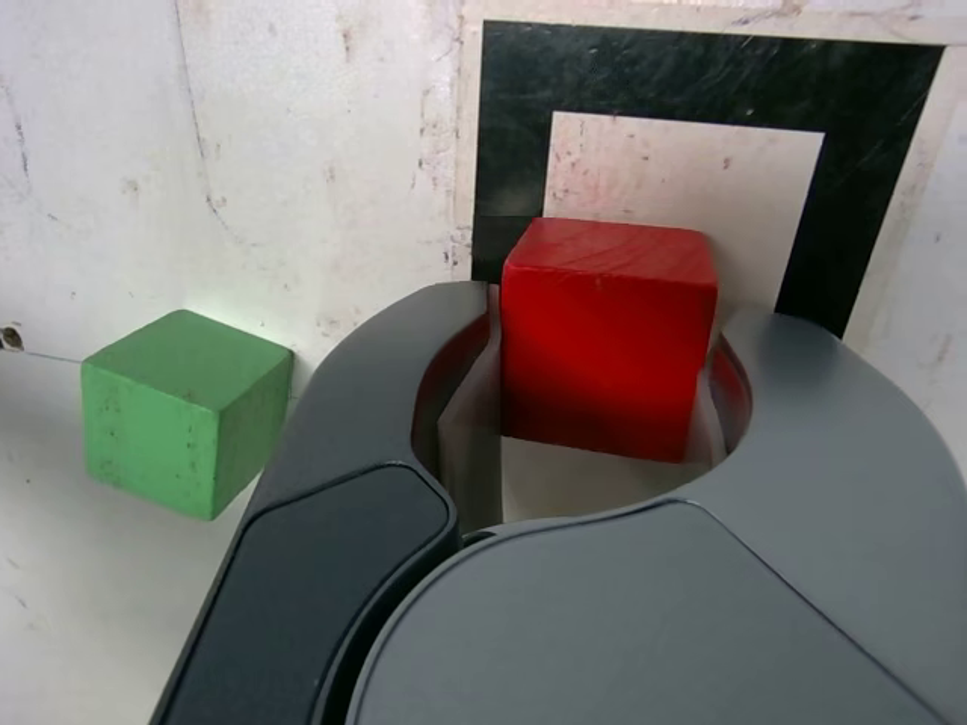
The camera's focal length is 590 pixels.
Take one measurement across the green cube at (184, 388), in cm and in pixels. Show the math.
True size ≈ 5.5 cm
Edge pixels: (143, 495), (211, 321)
Apparent size = √((211 − 143)² + (495 − 321)²) = 187 px
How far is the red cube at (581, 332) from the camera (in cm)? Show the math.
True size ≈ 3.7 cm
Edge pixels: (502, 321), (706, 350)
Apparent size = √((706 − 502)² + (350 − 321)²) = 206 px
Distance from the camera = focal length × true size ÷ apparent size = 590 × 3.7 ÷ 206 = 10.6 cm
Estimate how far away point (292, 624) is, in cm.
6.0
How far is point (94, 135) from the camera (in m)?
0.17
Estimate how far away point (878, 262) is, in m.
0.14
